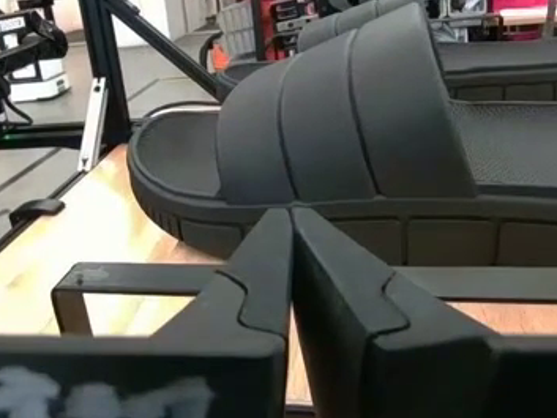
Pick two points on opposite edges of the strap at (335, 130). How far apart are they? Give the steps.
Actual span ≈ 7.8 cm
Edges: (218, 164), (447, 98)
Apparent span = √((447 − 218)² + (164 − 98)²) = 238 px
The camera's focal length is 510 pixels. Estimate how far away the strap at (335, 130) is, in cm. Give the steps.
Distance from the camera = focal length × actual span ÷ apparent span = 510 × 7.8 ÷ 238 = 16.7 cm
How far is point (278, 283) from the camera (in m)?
0.070
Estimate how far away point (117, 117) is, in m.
0.775
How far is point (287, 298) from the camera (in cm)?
6.7
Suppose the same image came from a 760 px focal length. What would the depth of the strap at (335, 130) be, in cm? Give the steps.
Distance from the camera = focal length × actual span ÷ apparent span = 760 × 7.8 ÷ 238 = 24.9 cm
